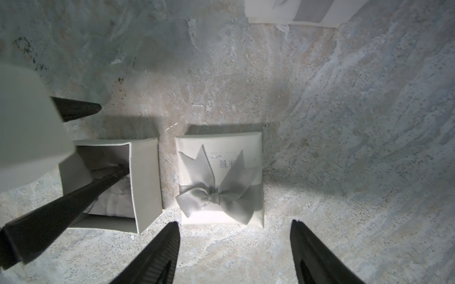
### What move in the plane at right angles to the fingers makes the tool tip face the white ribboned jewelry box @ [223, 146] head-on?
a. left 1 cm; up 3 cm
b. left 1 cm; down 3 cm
a

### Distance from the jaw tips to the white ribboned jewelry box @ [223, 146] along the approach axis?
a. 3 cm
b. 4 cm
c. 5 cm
c

